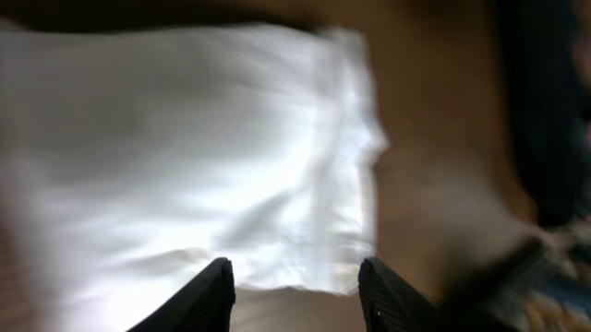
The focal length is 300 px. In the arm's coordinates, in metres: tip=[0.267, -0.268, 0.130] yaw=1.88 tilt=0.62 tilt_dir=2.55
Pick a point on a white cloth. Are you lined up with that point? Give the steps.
White cloth: pixel (177, 170)
Going straight down, the gripper lands at: (201, 197)
Gap right in the picture: about -0.015 m
Gap up in the picture: about 0.021 m
Picture right, in the arm's axes = (cos(yaw), sin(yaw)) = (cos(1.88), sin(1.88)) = (-0.304, 0.953)
Picture up, in the arm's axes = (-sin(yaw), cos(yaw)) = (-0.953, -0.304)
Move = gap right * picture right + gap up * picture up = -0.015 * (-0.304, 0.953) + 0.021 * (-0.953, -0.304) = (-0.015, -0.021) m
Target = tip + move = (0.267, -0.268) + (-0.015, -0.021) = (0.252, -0.289) m
Distance to move = sqrt((-0.015)^2 + (-0.021)^2) = 0.026 m
Lined up (within 0.02 m)? 0.026 >= 0.02, so no
